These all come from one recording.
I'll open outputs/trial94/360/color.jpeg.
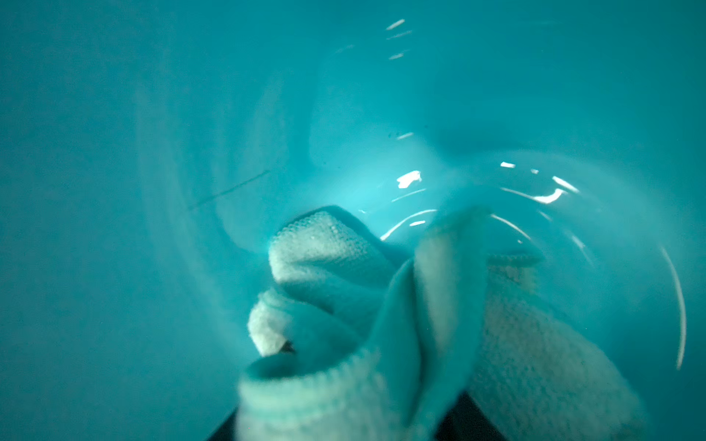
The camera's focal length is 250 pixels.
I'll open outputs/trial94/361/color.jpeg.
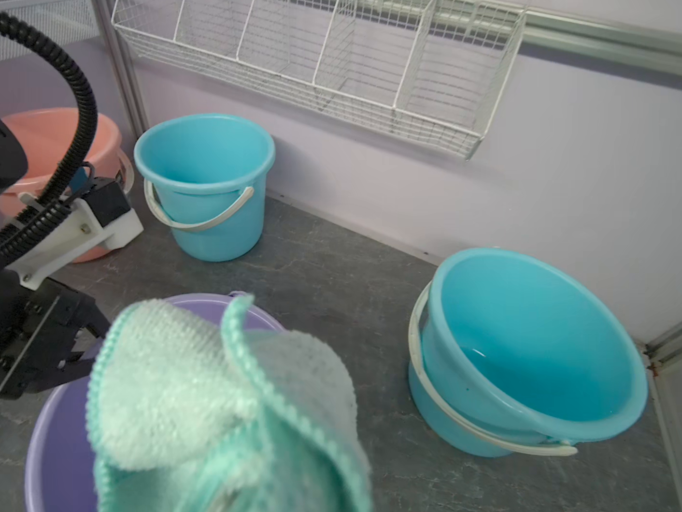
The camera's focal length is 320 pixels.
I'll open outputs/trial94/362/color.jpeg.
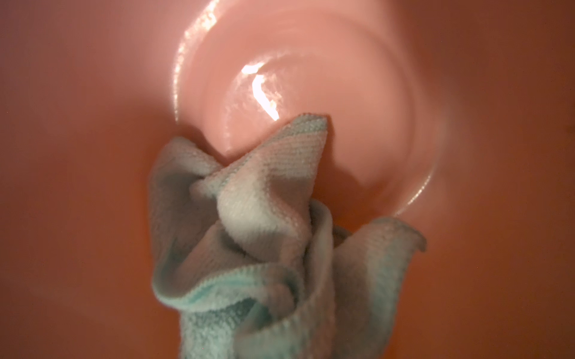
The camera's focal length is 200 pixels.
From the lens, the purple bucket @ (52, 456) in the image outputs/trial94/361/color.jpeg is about 8.2 inches away.
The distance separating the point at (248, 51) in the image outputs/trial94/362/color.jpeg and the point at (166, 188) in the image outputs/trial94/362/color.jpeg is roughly 2.7 inches.
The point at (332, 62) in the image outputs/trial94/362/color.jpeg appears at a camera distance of 3.4 inches.
